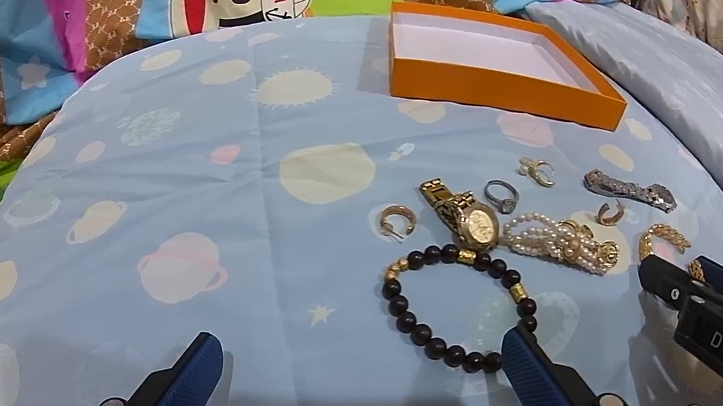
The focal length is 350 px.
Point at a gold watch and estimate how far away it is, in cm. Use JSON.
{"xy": [471, 221], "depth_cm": 15.8}
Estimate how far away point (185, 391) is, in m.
0.08
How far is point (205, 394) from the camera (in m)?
0.10
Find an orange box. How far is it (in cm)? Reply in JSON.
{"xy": [462, 56], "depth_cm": 31.4}
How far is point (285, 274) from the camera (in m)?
0.15
